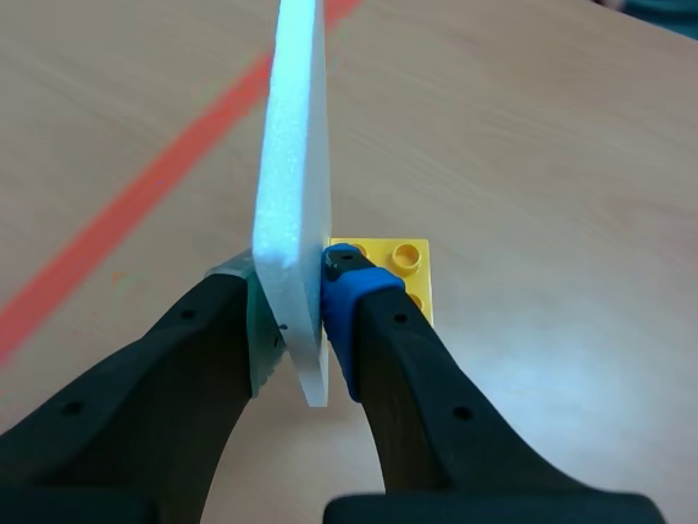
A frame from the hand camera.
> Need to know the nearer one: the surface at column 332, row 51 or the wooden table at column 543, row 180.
wooden table at column 543, row 180
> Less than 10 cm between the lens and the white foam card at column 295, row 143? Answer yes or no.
Yes.
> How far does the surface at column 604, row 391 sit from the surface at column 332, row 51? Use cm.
25.3
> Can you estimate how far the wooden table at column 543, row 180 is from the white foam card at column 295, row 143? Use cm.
22.1
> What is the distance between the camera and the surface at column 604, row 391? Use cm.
21.0
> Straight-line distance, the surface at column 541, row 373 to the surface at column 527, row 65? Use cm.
21.0
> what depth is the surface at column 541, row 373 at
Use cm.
21.3
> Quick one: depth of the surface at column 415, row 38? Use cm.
32.1
